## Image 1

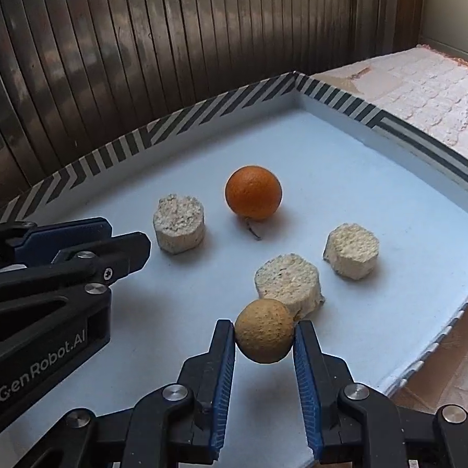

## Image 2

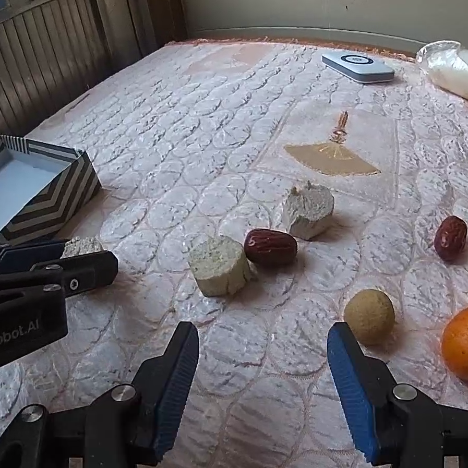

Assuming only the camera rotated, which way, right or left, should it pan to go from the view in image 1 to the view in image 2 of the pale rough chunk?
right

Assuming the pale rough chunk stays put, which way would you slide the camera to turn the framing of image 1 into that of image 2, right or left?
right

